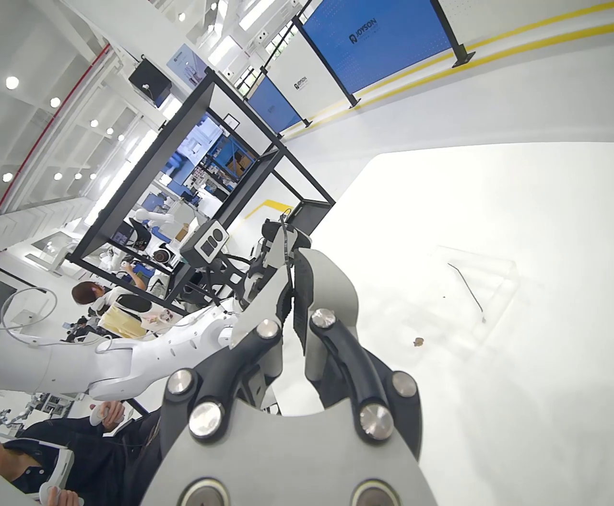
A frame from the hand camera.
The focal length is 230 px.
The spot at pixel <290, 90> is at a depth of 381.0 cm.
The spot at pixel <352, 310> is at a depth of 9.3 cm.
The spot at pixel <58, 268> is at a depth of 391.1 cm.
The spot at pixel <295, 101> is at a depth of 399.2 cm.
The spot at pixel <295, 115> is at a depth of 423.7 cm.
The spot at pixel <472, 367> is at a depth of 25.0 cm.
